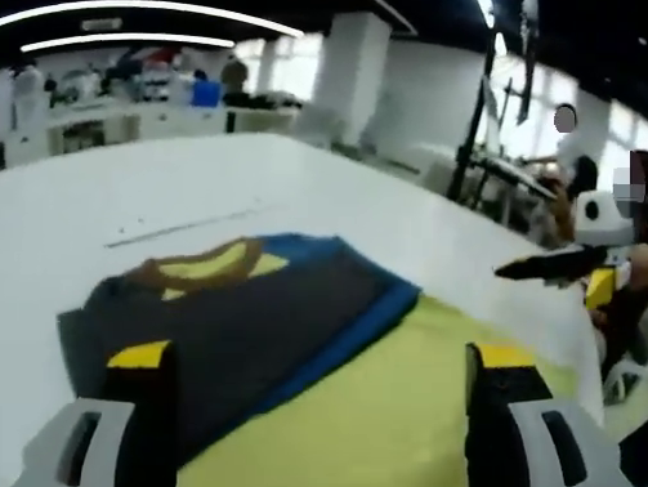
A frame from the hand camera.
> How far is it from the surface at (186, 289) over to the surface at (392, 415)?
About 20.1 centimetres
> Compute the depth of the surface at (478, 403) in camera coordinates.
About 6.7 centimetres
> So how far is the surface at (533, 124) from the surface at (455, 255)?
About 440.8 centimetres
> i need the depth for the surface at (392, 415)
About 15.9 centimetres
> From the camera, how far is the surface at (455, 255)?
About 40.2 centimetres
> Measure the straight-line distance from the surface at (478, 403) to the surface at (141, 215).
About 41.1 centimetres
